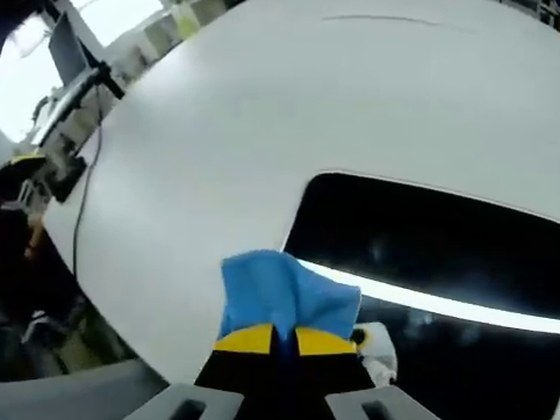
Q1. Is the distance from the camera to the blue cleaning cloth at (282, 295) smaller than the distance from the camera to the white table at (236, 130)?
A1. yes

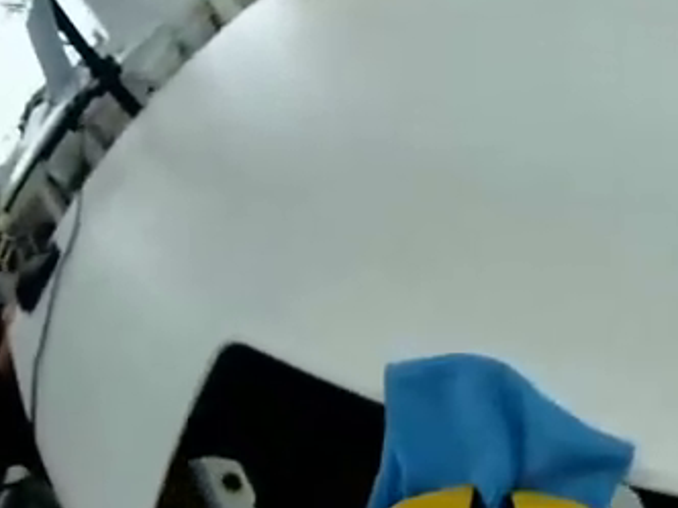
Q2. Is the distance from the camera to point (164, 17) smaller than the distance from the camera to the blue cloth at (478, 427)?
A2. no

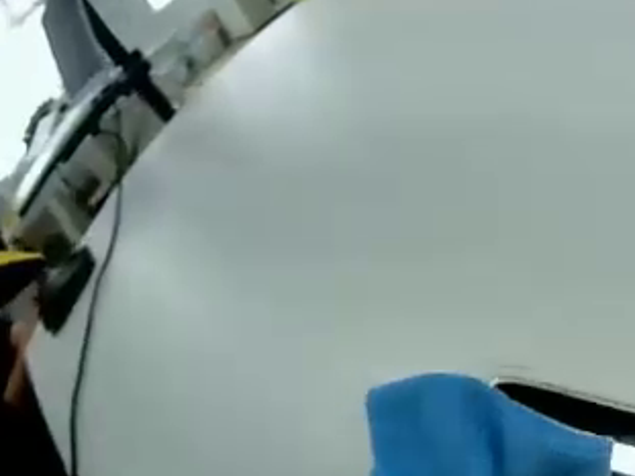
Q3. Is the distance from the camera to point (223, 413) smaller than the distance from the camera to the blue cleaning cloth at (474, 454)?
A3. no

